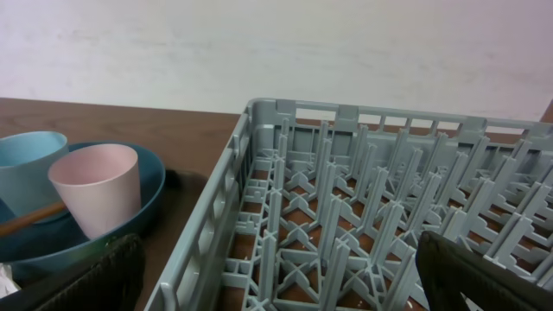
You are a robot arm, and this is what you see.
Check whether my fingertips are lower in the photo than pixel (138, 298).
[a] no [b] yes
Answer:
a
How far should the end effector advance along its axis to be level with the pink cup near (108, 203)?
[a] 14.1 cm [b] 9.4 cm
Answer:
a
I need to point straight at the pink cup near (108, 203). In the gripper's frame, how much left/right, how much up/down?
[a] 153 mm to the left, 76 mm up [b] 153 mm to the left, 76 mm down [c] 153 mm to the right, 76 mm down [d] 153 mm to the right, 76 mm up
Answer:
b
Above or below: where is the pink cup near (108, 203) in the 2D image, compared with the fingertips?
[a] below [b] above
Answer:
b
